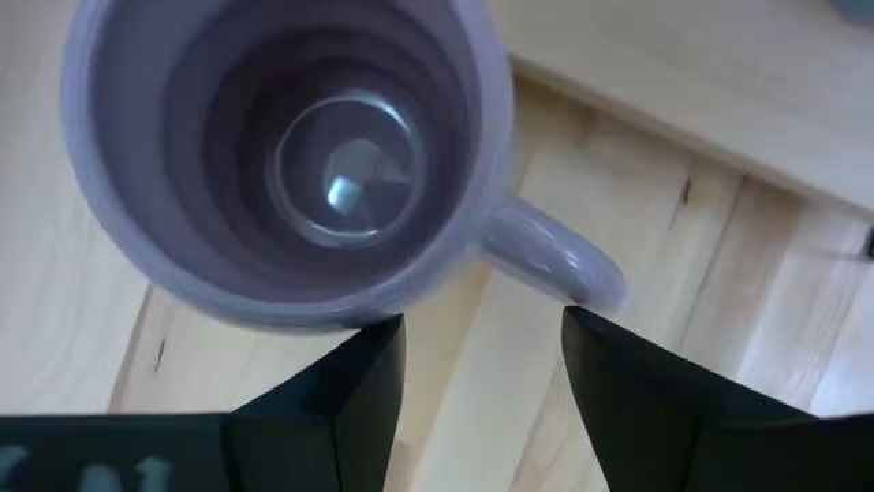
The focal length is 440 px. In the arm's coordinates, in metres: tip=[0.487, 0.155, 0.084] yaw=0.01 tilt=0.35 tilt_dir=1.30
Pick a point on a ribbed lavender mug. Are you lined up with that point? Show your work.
Ribbed lavender mug: pixel (290, 125)
Spot straight below the gripper: (452, 297)
Gap right in the picture ≈ -0.052 m
Gap up in the picture ≈ 0.058 m
Picture right, in the arm's axes = (cos(yaw), sin(yaw)) = (cos(0.01), sin(0.01)) = (1.000, 0.010)
Picture up, in the arm's axes = (-sin(yaw), cos(yaw)) = (-0.010, 1.000)
Move = gap right · picture right + gap up · picture up = -0.052 · (1.000, 0.010) + 0.058 · (-0.010, 1.000) = (-0.053, 0.057) m
New position = tip + move = (0.487, 0.155) + (-0.053, 0.057) = (0.434, 0.212) m
Distance to move = √((-0.053)² + 0.057²) = 0.078 m
Lined up (within 0.02 m)? 0.078 ≥ 0.02, so no
